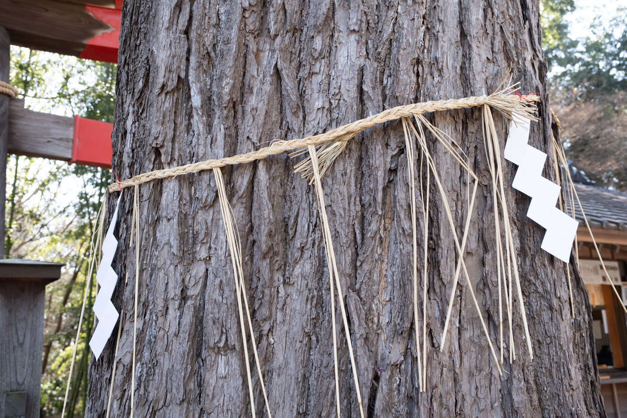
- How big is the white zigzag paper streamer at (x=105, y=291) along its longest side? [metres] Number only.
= 0.45
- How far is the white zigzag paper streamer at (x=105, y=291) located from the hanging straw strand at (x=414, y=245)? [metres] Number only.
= 0.84
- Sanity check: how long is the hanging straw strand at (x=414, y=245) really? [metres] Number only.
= 0.67
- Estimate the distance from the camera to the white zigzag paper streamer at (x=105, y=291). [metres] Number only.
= 1.66
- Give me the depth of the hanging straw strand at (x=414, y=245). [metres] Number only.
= 1.46
